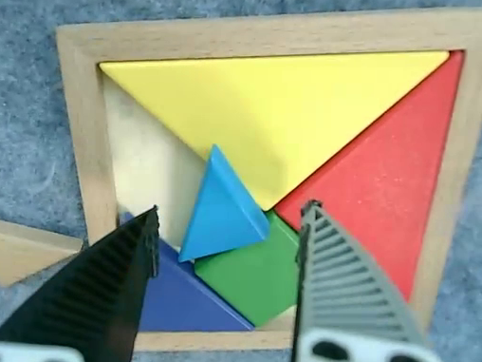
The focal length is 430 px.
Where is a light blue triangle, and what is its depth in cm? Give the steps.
Pixel: (222, 210)
Edge pixels: (195, 202), (268, 225)
Size in pixels = sqrt((268 - 195)**2 + (225 - 202)**2) = 77 px
Actual size ~ 2.5 cm
Depth = focal length * actual size / size in pixels = 430 * 2.5 / 77 = 14.0 cm
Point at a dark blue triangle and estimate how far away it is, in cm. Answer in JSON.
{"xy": [184, 302], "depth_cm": 15.3}
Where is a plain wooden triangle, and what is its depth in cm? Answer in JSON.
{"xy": [4, 238], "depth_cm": 14.4}
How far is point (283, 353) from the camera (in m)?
0.17
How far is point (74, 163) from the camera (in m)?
0.14
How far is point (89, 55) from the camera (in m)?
0.12
